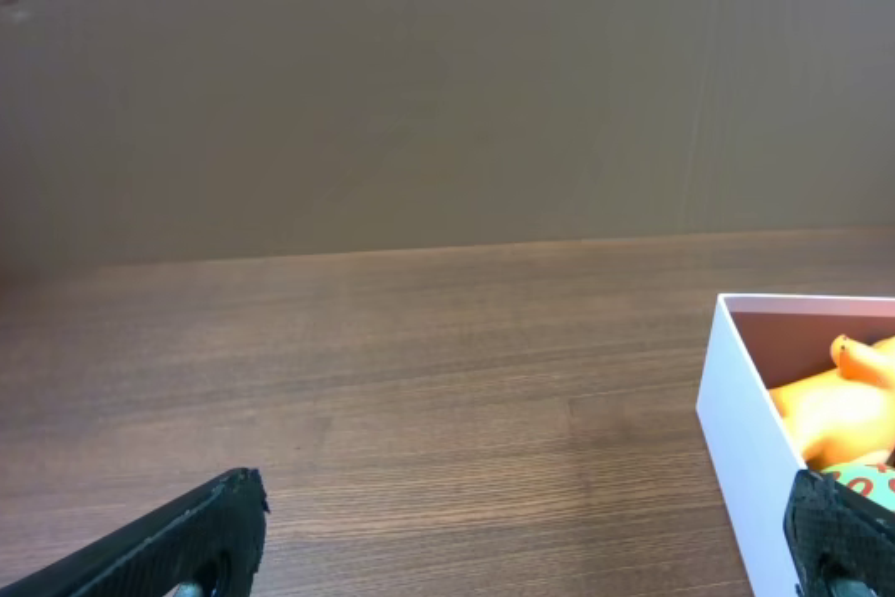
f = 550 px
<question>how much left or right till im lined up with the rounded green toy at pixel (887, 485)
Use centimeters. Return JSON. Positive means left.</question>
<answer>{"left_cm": -15.6}</answer>
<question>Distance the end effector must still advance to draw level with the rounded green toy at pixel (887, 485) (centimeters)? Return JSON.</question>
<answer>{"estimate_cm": 10.6}</answer>
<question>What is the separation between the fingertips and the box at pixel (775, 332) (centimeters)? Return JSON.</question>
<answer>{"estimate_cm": 29.0}</answer>
